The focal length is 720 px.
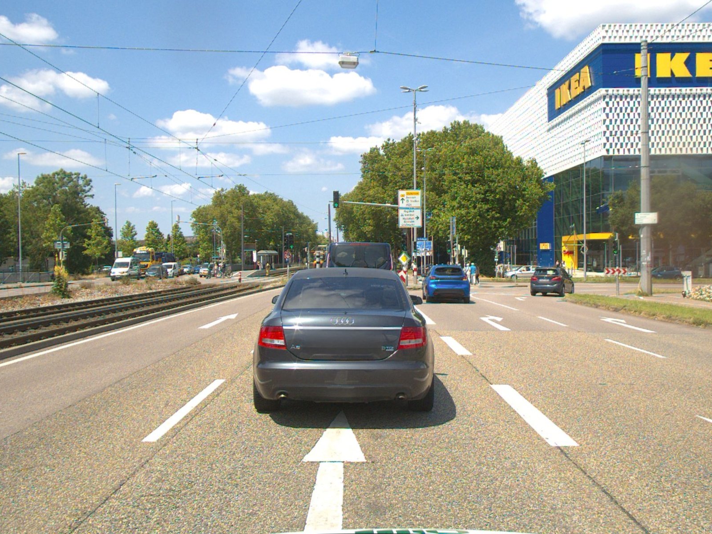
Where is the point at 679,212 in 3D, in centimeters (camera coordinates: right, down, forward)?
(3539, -569, 7779)

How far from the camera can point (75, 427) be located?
22.2 ft

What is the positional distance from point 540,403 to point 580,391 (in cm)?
99

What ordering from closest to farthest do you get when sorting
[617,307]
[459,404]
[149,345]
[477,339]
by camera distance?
[459,404] → [149,345] → [477,339] → [617,307]

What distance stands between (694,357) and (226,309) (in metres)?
15.2

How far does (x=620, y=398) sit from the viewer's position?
8104 mm

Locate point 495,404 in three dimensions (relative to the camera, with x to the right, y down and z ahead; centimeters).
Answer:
(150, 142, 772)

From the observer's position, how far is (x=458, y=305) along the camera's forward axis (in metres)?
25.6

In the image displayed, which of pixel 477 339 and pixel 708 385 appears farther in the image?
pixel 477 339

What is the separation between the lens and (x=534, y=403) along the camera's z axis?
7.79 meters

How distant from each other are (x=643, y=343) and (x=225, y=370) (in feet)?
27.7

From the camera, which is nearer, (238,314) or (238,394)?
(238,394)

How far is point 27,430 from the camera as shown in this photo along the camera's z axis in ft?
21.8

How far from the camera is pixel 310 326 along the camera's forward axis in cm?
654

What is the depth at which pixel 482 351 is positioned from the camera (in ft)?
40.7

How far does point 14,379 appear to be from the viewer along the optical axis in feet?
31.4

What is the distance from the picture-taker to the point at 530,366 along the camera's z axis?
35.3 ft

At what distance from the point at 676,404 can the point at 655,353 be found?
4797 millimetres

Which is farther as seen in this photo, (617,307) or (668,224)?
(668,224)

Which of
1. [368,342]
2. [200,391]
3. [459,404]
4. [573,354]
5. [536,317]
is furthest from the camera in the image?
[536,317]

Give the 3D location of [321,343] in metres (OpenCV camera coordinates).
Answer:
(-0.31, 0.66, 6.55)

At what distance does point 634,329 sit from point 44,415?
1385cm

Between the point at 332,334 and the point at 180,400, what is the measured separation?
235 cm
